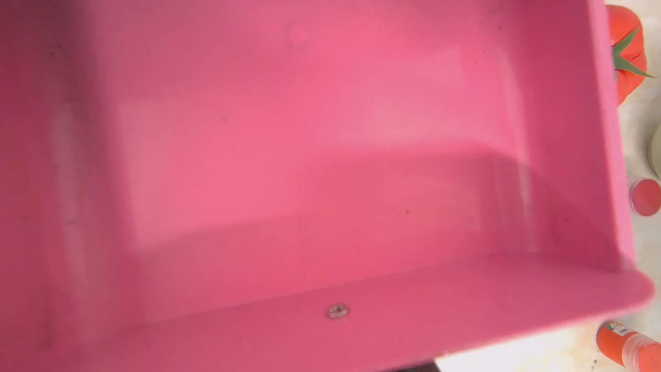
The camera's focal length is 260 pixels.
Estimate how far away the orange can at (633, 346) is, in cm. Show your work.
True size ≈ 3.0 cm
Edges: (624, 366), (640, 334)
Size in the image = sqrt((640 - 624)^2 + (366 - 334)^2) = 36 px
Depth = focal length * true size / size in the image = 260 * 3.0 / 36 = 21.7 cm
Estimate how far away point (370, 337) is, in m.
0.07
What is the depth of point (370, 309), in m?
0.07
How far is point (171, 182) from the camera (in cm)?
8.1
